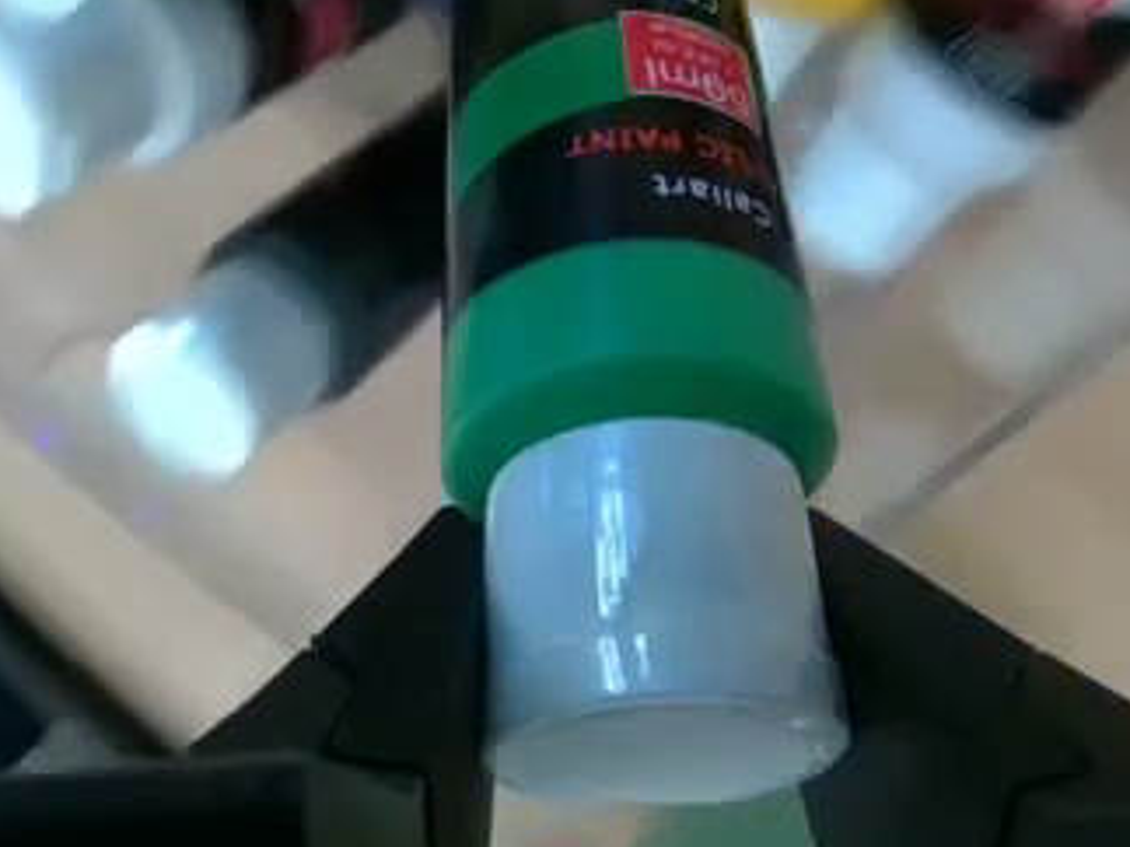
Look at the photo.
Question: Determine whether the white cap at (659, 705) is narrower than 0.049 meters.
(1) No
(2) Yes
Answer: (2)

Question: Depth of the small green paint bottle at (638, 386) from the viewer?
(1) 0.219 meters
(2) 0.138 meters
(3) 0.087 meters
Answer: (3)

